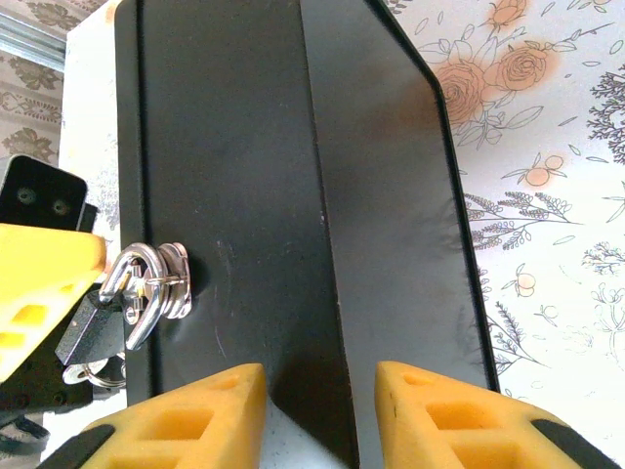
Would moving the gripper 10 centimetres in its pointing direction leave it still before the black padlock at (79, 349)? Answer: No.
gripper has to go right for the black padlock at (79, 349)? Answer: No.
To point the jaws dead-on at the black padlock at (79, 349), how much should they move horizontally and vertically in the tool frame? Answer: 11.5 centimetres to the left; 5.6 centimetres down.
